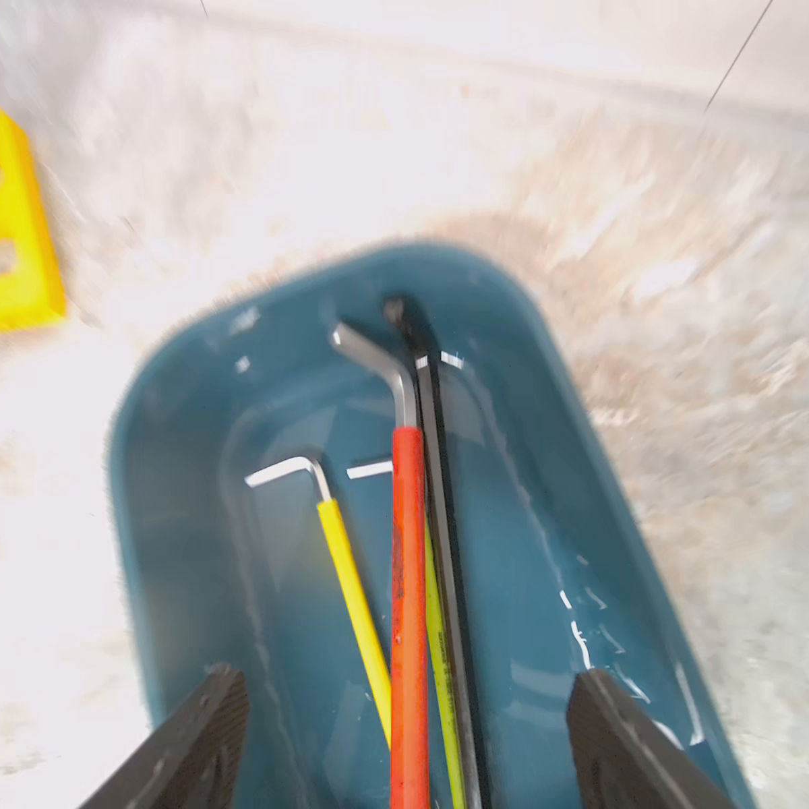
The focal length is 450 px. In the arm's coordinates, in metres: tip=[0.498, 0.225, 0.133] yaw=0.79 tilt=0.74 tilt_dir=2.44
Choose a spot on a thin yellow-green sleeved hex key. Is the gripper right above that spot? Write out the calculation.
Thin yellow-green sleeved hex key: at (441, 665)
Where the gripper would land: (429, 621)
Error right in the image ≈ 0.005 m
Error up in the image ≈ -0.018 m
Image right, in the arm's axes = (cos(yaw), sin(yaw)) = (cos(0.79), sin(0.79)) = (0.704, 0.710)
Image up, in the arm's axes = (-sin(yaw), cos(yaw)) = (-0.710, 0.704)
Move = error right · image right + error up · image up = 0.005 · (0.704, 0.710) + (-0.018) · (-0.710, 0.704) = (0.016, -0.009) m
Goal = tip + move = (0.498, 0.225) + (0.016, -0.009) = (0.514, 0.216) m
Distance to move = √(0.016² + (-0.009)²) = 0.018 m
Lined up (within 0.02 m)? 0.018 < 0.02, so yes
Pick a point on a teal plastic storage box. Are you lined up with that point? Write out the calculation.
Teal plastic storage box: at (150, 449)
Where the gripper would land: (429, 621)
Error right in the image ≈ -0.105 m
Error up in the image ≈ 0.061 m
Image right, in the arm's axes = (cos(yaw), sin(yaw)) = (cos(0.79), sin(0.79)) = (0.704, 0.710)
Image up, in the arm's axes = (-sin(yaw), cos(yaw)) = (-0.710, 0.704)
Move = error right · image right + error up · image up = -0.105 · (0.704, 0.710) + 0.061 · (-0.710, 0.704) = (-0.117, -0.032) m
Goal = tip + move = (0.498, 0.225) + (-0.117, -0.032) = (0.381, 0.193) m
Distance to move = √((-0.117)² + (-0.032)²) = 0.121 m
Lined up (within 0.02 m)? 0.121 ≥ 0.02, so no
